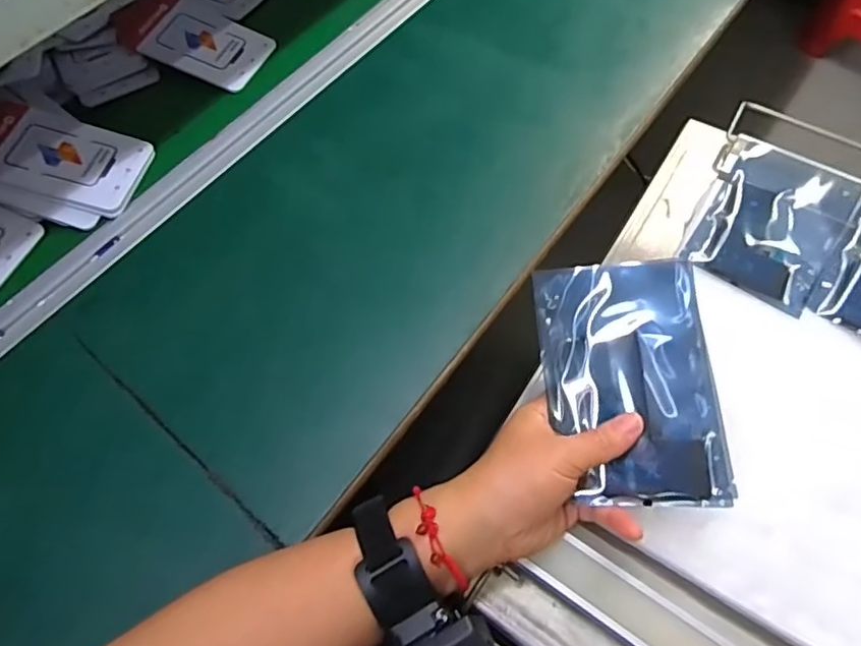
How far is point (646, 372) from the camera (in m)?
0.349
